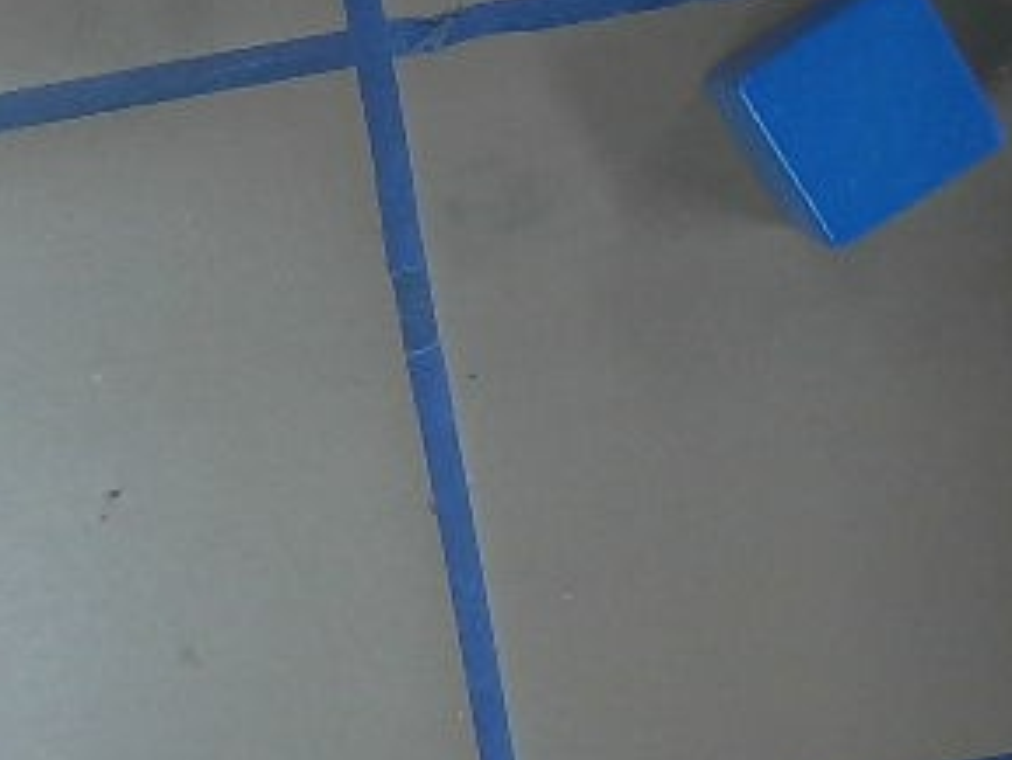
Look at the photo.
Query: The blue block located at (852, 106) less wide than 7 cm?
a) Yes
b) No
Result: a) Yes
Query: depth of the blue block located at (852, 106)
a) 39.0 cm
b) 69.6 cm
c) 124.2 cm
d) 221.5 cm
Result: a) 39.0 cm
